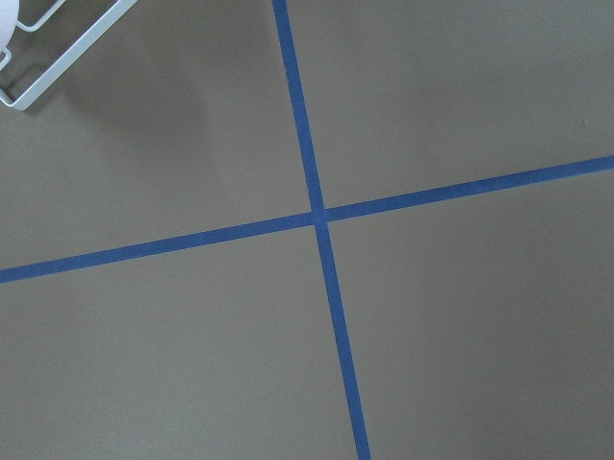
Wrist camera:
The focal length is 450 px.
<question>Find the depth of the spot at pixel (454, 60).</question>
<answer>330 millimetres.</answer>
<question>The spot at pixel (140, 396) is how far from the camera?</question>
<answer>347 millimetres.</answer>
<question>Taking depth into account, what's the distance between the spot at pixel (140, 396) and the spot at pixel (483, 71)?</question>
<answer>358 millimetres.</answer>
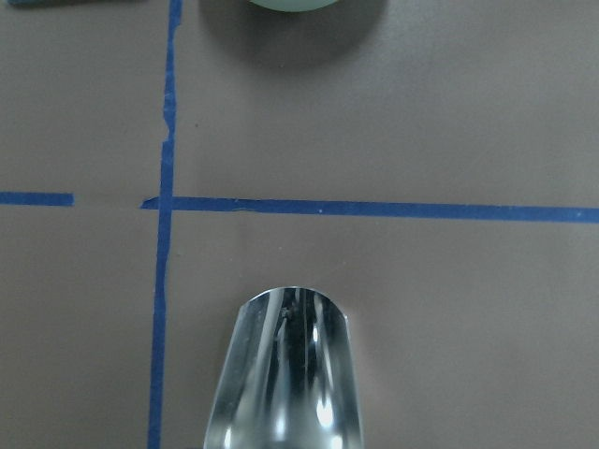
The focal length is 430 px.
<question>Find the depth of the spot at pixel (131, 70).</question>
<answer>326 millimetres.</answer>
<question>The spot at pixel (537, 369) is how far from the camera?</question>
<answer>289 millimetres.</answer>
<question>Taking depth into account, what's the distance between the spot at pixel (131, 70) and the spot at pixel (77, 139)?</question>
<answer>67 millimetres.</answer>
